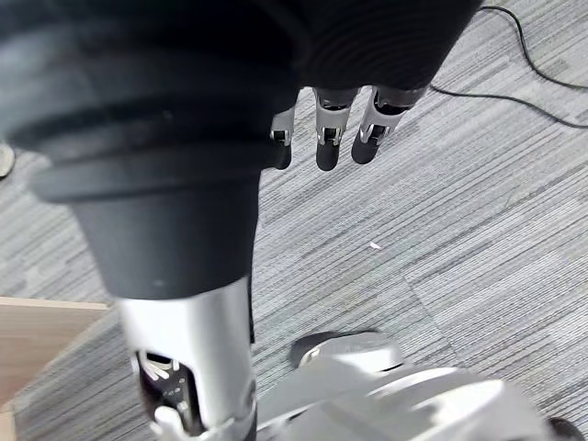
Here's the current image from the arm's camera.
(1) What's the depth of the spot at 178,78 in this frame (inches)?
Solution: The spot at 178,78 sits 1.6 in from the camera.
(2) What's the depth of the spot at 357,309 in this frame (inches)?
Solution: The spot at 357,309 sits 23.7 in from the camera.
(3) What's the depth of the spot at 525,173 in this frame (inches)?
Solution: The spot at 525,173 sits 22.9 in from the camera.
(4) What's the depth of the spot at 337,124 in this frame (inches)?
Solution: The spot at 337,124 sits 6.5 in from the camera.
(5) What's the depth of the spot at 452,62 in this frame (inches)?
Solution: The spot at 452,62 sits 26.3 in from the camera.
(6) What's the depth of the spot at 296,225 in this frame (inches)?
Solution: The spot at 296,225 sits 26.5 in from the camera.
